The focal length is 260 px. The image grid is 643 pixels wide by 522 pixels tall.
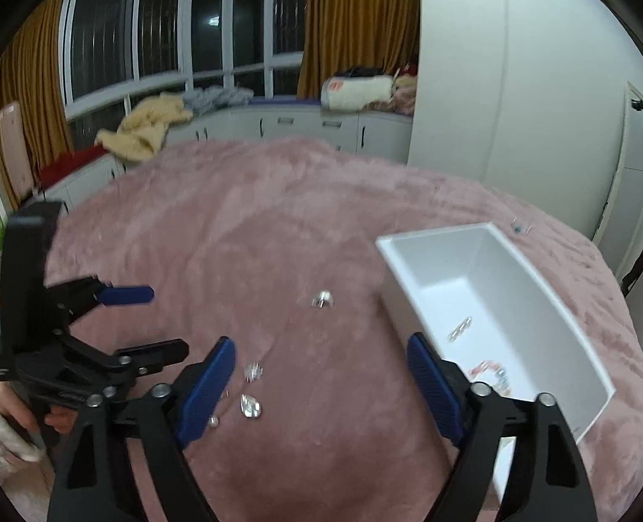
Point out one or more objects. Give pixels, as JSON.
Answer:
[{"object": "small pearl strand", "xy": [459, 328]}, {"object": "colourful beaded bracelet", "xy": [490, 376]}, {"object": "white box", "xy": [544, 291]}]

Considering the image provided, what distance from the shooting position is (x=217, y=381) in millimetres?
87

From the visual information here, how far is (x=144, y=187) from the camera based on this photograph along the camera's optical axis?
633mm

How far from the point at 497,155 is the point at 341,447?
129.7 cm

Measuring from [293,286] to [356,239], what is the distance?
144 millimetres

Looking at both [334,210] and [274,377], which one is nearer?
[274,377]

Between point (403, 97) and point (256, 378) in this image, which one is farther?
point (403, 97)

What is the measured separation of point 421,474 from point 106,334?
0.415 metres

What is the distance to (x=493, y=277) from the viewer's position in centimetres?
29.8

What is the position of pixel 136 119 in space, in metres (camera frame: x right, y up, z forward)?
(-1.159, 0.895, 1.112)

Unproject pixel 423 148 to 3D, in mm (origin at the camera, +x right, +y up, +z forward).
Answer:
(487, 544, 1079)

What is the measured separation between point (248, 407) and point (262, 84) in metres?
2.753

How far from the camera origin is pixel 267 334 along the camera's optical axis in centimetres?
28.7

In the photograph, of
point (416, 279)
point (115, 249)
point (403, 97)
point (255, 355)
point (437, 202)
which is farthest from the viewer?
point (403, 97)

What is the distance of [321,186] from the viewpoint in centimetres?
53.6

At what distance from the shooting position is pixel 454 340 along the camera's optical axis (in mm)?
282

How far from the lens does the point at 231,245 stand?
1.252ft

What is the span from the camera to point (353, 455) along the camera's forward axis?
0.187m
